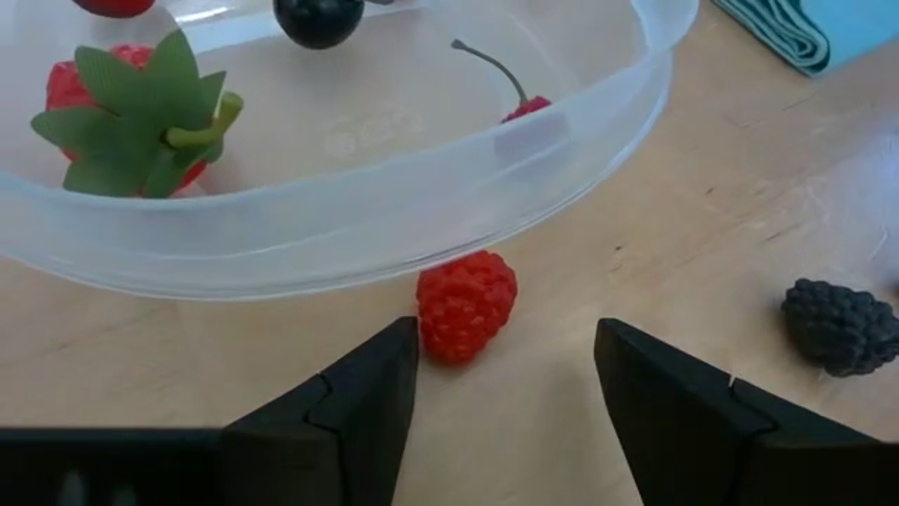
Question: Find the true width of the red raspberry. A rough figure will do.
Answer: 1 inch.

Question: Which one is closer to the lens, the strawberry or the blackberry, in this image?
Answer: The strawberry.

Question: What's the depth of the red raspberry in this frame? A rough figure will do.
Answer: 4 inches.

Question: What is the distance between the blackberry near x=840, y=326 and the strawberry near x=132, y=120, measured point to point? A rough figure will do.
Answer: 7 inches.

